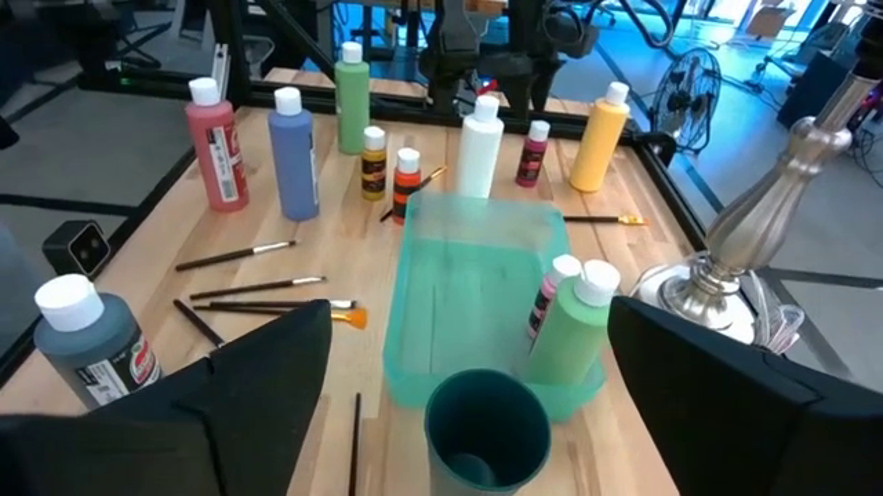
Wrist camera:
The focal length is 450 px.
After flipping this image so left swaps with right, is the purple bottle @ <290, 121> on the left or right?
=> right
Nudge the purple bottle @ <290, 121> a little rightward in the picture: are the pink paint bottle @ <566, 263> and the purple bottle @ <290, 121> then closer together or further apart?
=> closer together
